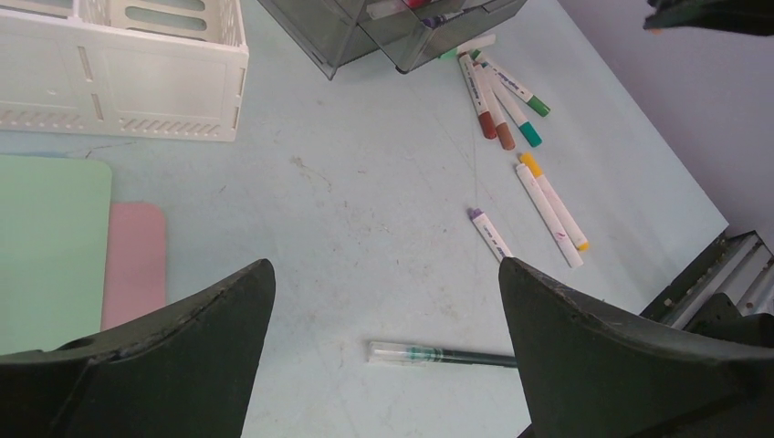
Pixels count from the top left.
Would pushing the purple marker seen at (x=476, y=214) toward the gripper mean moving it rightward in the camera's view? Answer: no
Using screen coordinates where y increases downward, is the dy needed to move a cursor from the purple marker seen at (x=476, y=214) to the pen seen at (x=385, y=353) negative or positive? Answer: positive
